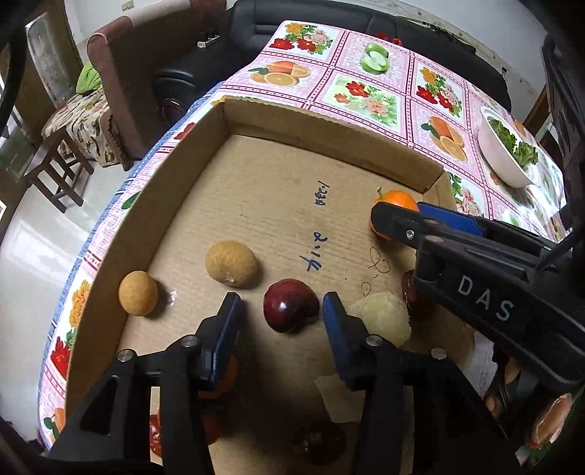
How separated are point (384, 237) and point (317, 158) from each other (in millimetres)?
87

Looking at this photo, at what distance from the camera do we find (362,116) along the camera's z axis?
218 mm

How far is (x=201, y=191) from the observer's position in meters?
0.162

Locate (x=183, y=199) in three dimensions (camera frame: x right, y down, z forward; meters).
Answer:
(-0.075, -0.031, 0.158)

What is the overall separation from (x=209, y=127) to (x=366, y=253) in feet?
0.511

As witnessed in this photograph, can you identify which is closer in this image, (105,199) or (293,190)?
(293,190)

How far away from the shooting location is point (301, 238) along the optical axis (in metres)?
0.150

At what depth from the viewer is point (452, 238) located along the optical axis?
0.067 metres

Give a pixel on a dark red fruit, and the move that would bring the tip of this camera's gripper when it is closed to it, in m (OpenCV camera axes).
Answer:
[291, 310], offset (0.005, 0.000, -0.023)

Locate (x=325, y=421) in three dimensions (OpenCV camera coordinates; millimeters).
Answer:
(26, 108, 100)

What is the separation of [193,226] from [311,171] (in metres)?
0.100

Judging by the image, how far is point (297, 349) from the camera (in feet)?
0.392

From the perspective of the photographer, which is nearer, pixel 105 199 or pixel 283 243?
pixel 283 243

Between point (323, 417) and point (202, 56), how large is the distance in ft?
4.478

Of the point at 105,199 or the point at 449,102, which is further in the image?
the point at 105,199

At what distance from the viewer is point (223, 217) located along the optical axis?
153 millimetres

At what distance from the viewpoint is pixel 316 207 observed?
16.0 cm

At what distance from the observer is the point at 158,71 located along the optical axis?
77.9 centimetres

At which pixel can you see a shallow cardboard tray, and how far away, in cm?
[329, 144], 17.5 cm
